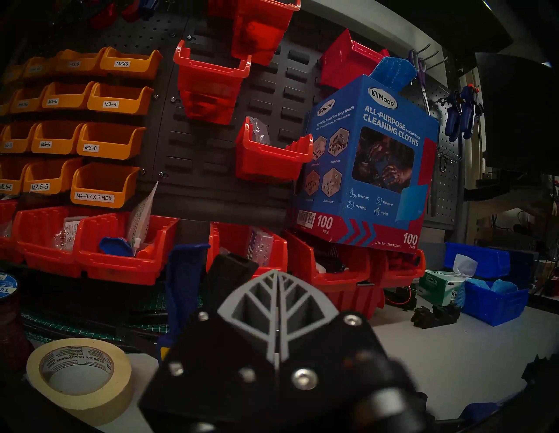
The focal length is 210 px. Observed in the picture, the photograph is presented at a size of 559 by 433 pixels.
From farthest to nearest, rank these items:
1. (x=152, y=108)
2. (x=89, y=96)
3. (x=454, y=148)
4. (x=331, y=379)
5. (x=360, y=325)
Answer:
1. (x=454, y=148)
2. (x=152, y=108)
3. (x=89, y=96)
4. (x=360, y=325)
5. (x=331, y=379)

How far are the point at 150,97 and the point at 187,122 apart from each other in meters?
0.089

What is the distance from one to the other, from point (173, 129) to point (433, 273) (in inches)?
28.59

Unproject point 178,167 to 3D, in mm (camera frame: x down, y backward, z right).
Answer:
(-98, -401, -196)

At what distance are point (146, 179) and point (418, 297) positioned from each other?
0.740 m

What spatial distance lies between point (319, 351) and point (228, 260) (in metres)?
0.088

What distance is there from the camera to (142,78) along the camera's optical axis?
1.112 feet

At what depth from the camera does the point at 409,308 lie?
0.461 m

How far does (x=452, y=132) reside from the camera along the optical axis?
0.579m

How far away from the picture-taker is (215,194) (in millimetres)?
430

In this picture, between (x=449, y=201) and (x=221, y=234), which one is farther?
(x=449, y=201)

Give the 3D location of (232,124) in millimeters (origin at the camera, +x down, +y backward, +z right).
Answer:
(-191, -426, -97)

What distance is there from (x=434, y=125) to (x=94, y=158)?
602mm

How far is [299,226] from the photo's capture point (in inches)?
14.55

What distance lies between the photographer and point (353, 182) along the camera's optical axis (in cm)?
28.1

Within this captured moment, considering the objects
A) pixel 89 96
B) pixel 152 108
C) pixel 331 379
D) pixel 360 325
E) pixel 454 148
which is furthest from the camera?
pixel 454 148

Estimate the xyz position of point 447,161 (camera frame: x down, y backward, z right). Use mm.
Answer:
(-188, -642, 567)

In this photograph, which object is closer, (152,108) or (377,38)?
(152,108)

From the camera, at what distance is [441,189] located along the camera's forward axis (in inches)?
25.28

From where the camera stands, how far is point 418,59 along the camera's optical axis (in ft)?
1.538

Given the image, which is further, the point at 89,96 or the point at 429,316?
the point at 429,316

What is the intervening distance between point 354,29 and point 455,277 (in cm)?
86.2

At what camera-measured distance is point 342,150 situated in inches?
11.41
